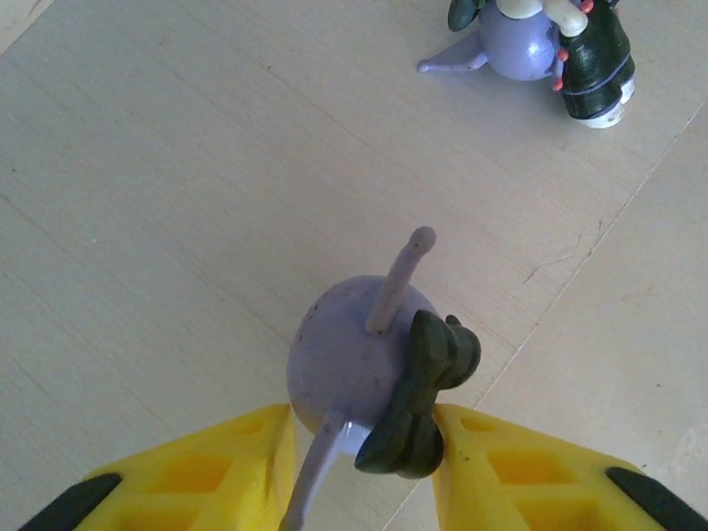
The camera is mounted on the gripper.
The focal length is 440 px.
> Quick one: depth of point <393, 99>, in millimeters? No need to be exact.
141 mm
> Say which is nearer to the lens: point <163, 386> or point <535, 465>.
point <535, 465>
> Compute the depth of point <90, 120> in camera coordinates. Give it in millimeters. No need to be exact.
145 mm
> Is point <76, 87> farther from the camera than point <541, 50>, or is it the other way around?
point <76, 87>
